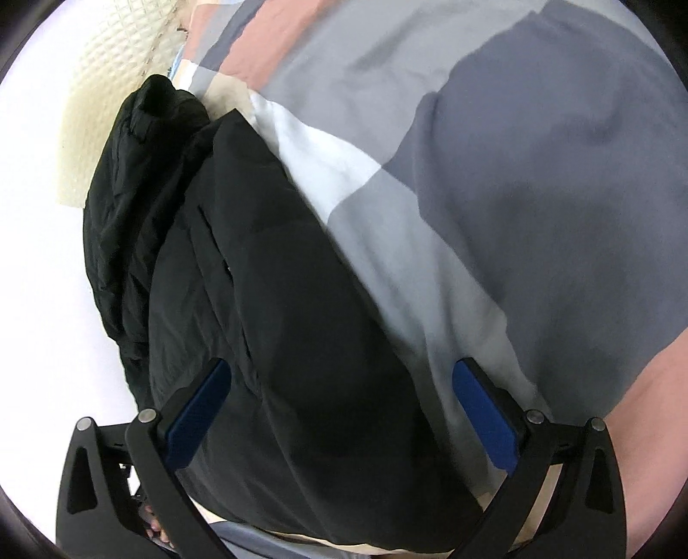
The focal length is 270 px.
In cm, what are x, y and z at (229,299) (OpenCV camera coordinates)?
(-6.7, 1.0, 15.0)

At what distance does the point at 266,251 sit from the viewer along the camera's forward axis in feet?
0.40

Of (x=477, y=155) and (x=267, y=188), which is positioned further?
(x=267, y=188)

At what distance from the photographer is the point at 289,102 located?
6.22 inches

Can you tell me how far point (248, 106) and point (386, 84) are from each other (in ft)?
0.51

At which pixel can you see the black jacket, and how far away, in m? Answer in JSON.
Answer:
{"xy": [258, 301], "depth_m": 0.117}

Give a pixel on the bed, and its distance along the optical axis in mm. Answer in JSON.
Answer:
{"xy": [538, 194], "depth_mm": 73}

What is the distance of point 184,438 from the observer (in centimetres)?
6.2

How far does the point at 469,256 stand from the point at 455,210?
1.9 centimetres

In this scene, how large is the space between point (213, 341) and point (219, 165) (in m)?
0.12

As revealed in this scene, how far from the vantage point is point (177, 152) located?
0.20 m

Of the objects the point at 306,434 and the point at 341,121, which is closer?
the point at 306,434

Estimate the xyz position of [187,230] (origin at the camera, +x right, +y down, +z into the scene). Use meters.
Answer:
(-0.139, -0.048, 0.207)

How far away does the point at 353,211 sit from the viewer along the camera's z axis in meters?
0.13

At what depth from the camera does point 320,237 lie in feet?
0.42

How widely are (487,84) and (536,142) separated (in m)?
0.04

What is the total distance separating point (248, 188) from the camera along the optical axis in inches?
5.22

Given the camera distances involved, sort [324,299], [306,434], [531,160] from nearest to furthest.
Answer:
[531,160] → [306,434] → [324,299]

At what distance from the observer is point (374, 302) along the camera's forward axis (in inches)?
4.68
